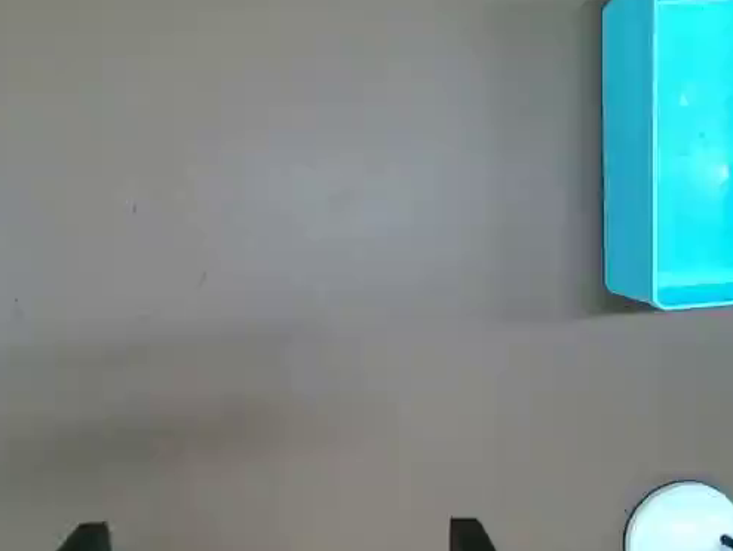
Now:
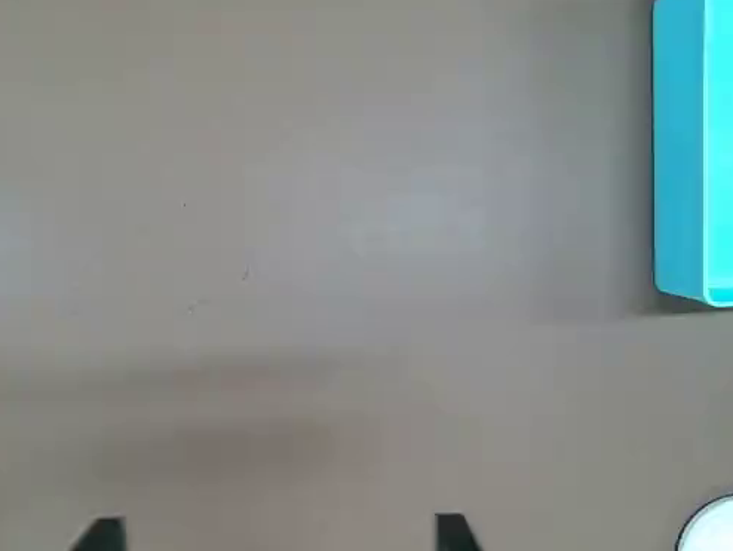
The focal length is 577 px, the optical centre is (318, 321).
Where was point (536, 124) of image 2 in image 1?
[494, 126]
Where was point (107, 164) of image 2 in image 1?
[51, 163]
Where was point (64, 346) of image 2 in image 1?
[9, 358]
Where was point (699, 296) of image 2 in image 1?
[648, 299]
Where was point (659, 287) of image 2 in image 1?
[609, 288]
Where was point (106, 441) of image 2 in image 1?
[58, 456]
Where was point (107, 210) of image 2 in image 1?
[52, 212]
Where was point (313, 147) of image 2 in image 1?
[271, 148]
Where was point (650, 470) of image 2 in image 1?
[602, 462]
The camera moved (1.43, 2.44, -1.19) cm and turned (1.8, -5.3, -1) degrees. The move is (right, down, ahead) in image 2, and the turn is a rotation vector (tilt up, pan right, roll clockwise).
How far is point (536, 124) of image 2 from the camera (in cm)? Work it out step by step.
In image 1: (494, 126)
Lens distortion: small
Corrected for the turn = (494, 126) rotated by (-1.8, 5.3, 1) degrees = (555, 143)
Parallax in x = 555 - 536 = 19 px
Pixels from centre = 555 - 318 = 237 px
Depth = (focal length * move right - pixels from centre * move ahead) / parallax = (577 * 1.43 - 237 * (-1.19)) / 19 = (825.11 - (-282.03)) / 19 = 1107.14 / 19 = 58.3 cm
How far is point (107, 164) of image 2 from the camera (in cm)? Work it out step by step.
In image 1: (51, 163)
Lens distortion: small
Corrected for the turn = (51, 163) rotated by (-1.8, 5.3, 1) degrees = (118, 184)
Parallax in y = 184 - 164 = 20 px
Pixels from centre = 184 - 321 = -137 px
Depth = (focal length * move down - pixels from centre * move ahead) / parallax = (577 * 2.44 - (-137) * (-1.19)) / 20 = (1407.88 - 163.03) / 20 = 1244.85 / 20 = 62.2 cm
